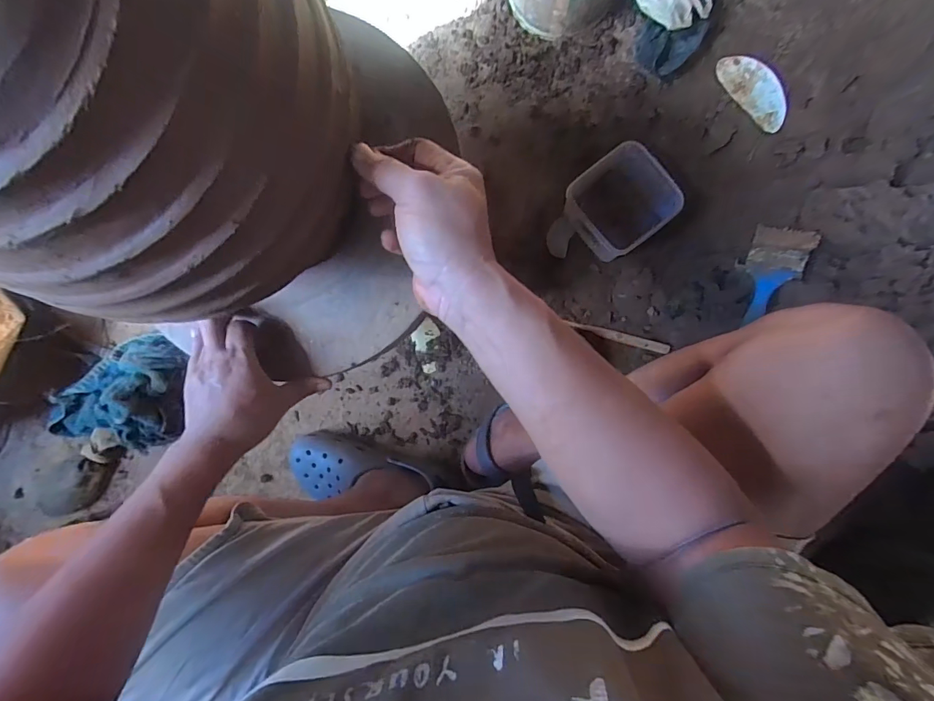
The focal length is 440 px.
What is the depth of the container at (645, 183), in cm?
68.4
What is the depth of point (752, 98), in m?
0.696
